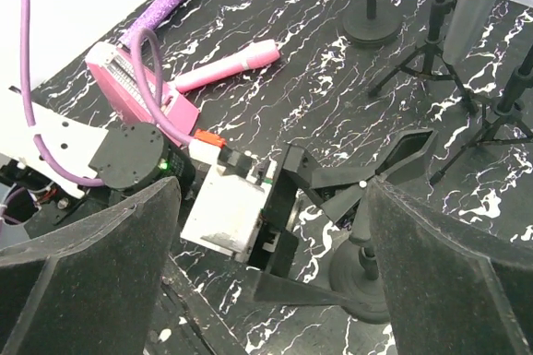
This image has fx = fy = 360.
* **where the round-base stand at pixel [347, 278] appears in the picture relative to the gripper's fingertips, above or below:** Below.
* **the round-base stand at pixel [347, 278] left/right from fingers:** 9.2 cm right.
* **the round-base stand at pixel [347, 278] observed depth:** 45.7 cm.
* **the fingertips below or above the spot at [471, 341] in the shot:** Above.
